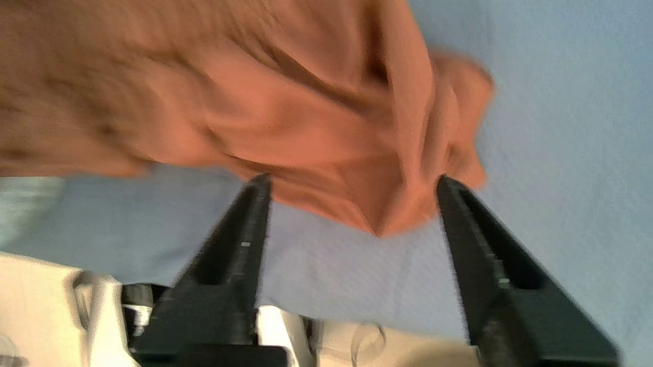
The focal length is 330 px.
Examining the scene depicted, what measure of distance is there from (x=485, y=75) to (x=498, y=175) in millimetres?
75

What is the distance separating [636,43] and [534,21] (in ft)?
0.233

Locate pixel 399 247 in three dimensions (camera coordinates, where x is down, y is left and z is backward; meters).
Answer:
(0.052, -0.058, -0.269)

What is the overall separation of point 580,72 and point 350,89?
16.1cm

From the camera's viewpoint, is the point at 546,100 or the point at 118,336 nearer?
the point at 546,100

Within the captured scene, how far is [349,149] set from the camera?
0.790 feet

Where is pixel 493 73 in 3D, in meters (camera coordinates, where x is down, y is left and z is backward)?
(-0.078, -0.115, -0.228)

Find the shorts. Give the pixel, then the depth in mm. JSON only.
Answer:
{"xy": [305, 118], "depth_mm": 232}

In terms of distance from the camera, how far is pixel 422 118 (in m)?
0.223

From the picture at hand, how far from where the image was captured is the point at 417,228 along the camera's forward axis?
0.264m

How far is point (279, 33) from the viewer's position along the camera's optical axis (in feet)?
0.721

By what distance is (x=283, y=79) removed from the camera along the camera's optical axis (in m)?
0.222

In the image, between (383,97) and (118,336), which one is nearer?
(383,97)

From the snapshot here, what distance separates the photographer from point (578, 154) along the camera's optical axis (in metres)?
0.243

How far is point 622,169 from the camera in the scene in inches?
9.63

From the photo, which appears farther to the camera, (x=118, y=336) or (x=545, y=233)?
(x=118, y=336)

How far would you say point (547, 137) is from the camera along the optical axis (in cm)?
24.0

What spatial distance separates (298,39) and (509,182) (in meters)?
0.188
